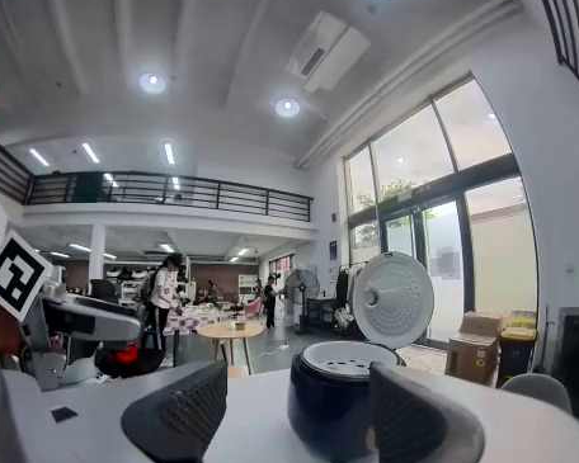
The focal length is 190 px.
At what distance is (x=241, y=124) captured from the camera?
6226mm

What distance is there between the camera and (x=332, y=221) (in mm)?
5773

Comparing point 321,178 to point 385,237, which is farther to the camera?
point 321,178

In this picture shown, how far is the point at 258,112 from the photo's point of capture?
590.4 centimetres

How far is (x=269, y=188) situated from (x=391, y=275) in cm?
619.6

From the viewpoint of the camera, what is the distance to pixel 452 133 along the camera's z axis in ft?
10.085

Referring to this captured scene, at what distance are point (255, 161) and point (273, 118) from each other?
5.081 ft

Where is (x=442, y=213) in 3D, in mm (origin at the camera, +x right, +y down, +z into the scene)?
(2898, -460, 3181)

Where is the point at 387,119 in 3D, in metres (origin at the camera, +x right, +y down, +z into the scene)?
(2.486, -2.993, 4.558)

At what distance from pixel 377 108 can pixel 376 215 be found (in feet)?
8.985

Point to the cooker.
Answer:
[340, 400]

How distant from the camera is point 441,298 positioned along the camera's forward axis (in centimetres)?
286.0

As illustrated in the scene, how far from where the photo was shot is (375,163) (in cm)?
496.8

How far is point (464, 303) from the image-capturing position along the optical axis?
2442 mm

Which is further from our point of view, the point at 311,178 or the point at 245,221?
the point at 311,178

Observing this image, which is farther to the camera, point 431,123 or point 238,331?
point 431,123

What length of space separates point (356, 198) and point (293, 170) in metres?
2.795

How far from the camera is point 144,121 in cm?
522.0
